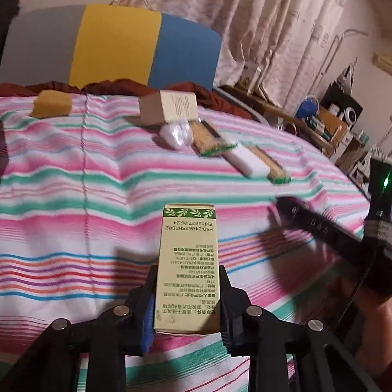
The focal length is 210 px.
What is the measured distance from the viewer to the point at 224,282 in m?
0.097

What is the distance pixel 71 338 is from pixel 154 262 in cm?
10.0

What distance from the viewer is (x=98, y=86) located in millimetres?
413

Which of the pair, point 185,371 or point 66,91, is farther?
point 66,91

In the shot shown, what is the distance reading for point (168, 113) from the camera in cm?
29.6

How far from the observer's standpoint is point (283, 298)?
15.6 centimetres

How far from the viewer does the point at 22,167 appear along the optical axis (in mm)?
169

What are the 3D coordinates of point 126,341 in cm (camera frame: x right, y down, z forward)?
(-2.5, 5.2, 5.8)

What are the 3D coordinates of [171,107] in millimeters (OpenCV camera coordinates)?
(-35, -139, 301)

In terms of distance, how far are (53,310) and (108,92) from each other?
0.479 meters

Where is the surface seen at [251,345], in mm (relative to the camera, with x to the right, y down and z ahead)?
(21, 54, 60)

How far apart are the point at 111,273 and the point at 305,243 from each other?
0.224m

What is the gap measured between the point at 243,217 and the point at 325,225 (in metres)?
0.092

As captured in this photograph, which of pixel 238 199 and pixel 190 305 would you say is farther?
pixel 238 199

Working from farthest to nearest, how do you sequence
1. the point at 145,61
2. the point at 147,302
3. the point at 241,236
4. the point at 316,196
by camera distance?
the point at 145,61 > the point at 316,196 > the point at 241,236 > the point at 147,302

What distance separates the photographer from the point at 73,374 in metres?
0.038

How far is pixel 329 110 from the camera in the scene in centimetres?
189.2

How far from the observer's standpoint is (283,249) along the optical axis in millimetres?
207

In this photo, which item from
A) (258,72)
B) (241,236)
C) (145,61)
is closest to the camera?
(241,236)

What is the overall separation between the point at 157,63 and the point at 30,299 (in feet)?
3.404

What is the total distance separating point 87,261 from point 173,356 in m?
0.086

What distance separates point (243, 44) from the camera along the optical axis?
1051 millimetres

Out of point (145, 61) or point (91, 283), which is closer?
point (91, 283)
